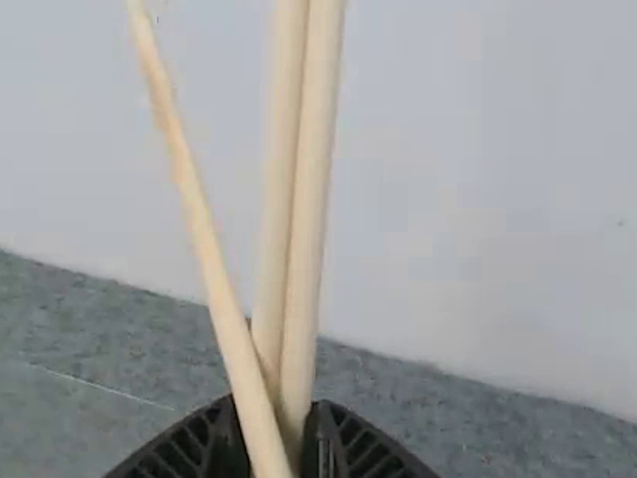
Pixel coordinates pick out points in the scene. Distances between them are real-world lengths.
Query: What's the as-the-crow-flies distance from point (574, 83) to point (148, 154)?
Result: 240 millimeters
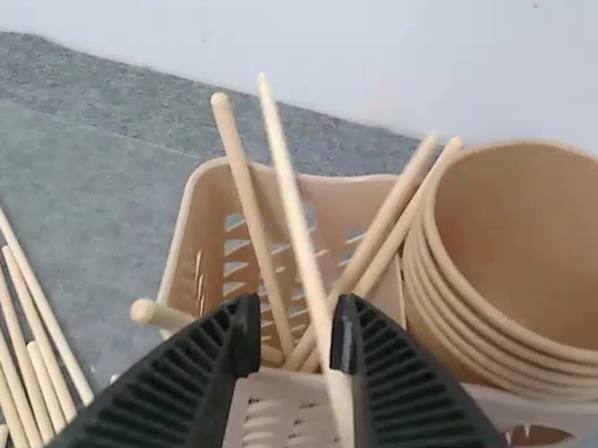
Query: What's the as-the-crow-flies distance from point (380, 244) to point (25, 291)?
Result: 224 millimeters
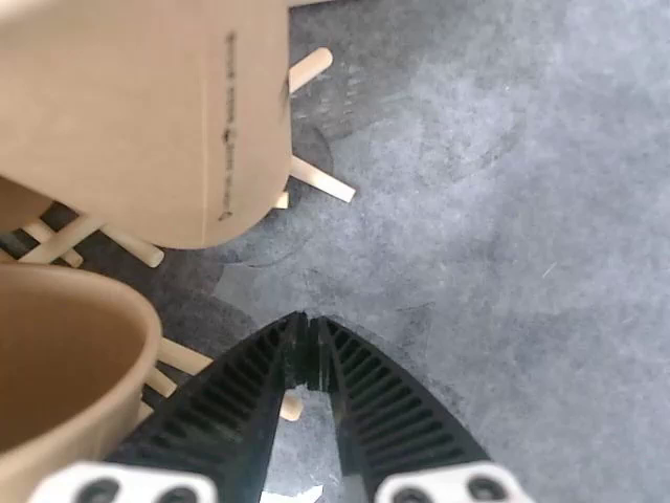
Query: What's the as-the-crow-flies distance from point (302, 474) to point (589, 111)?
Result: 138 millimeters
